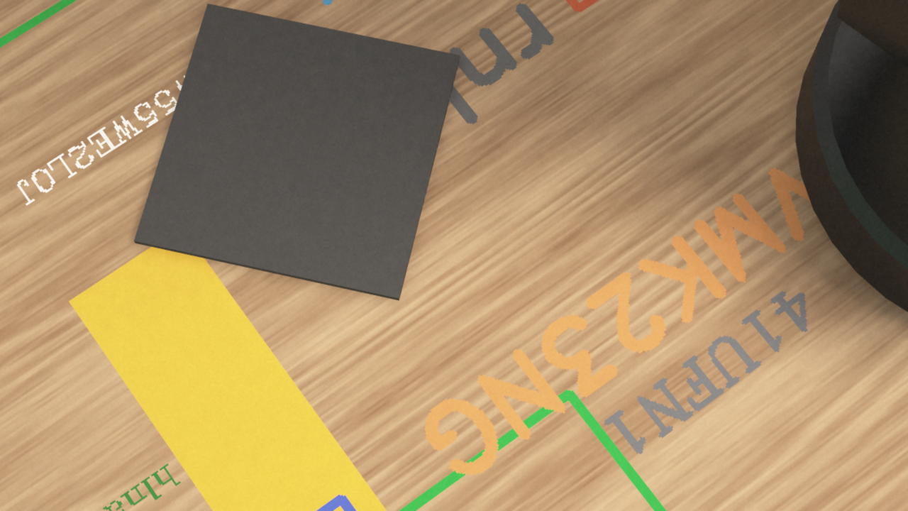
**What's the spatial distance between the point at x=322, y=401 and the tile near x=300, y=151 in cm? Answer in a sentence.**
A string stretched from the point at x=322, y=401 to the tile near x=300, y=151 would measure 8.3 centimeters.

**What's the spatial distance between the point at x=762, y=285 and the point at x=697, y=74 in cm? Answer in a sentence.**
A string stretched from the point at x=762, y=285 to the point at x=697, y=74 would measure 7.5 centimeters.

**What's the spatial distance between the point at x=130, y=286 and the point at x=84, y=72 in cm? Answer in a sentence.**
A string stretched from the point at x=130, y=286 to the point at x=84, y=72 would measure 7.7 centimeters.

